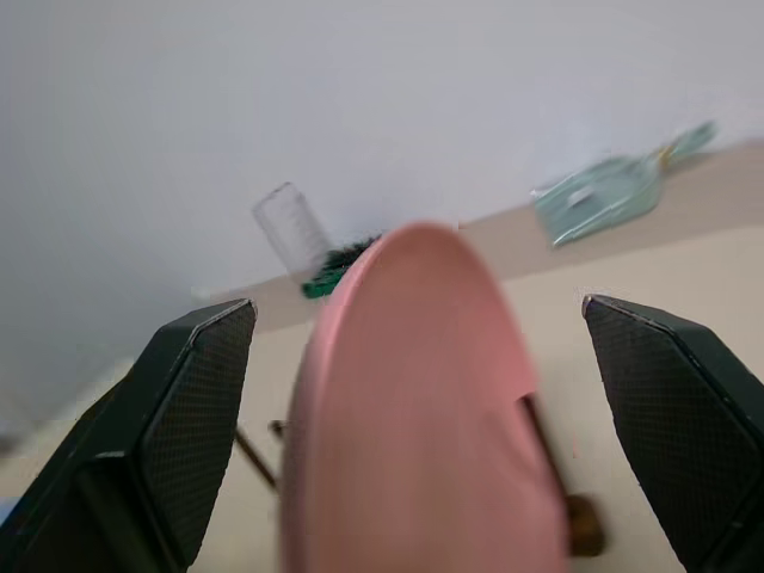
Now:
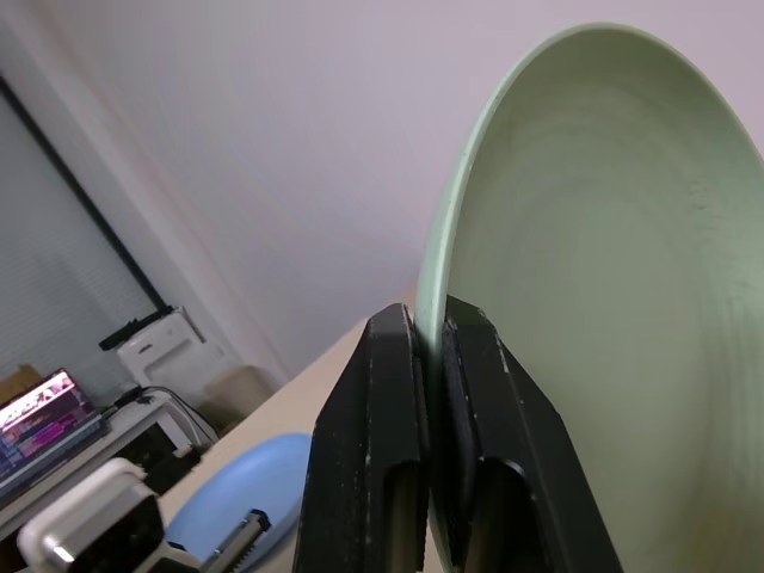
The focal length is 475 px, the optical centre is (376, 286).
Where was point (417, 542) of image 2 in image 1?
on the gripper
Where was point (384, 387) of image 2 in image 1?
on the gripper
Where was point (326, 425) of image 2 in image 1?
on the gripper
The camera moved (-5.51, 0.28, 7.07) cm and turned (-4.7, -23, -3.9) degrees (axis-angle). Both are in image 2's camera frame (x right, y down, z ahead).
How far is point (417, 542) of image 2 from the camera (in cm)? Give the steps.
Match in image 1: it moves with the camera, so can't triangulate
Depth by eye: about 6.2 cm
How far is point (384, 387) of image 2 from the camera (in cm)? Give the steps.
Match in image 1: it moves with the camera, so can't triangulate
Depth by eye: about 6.7 cm
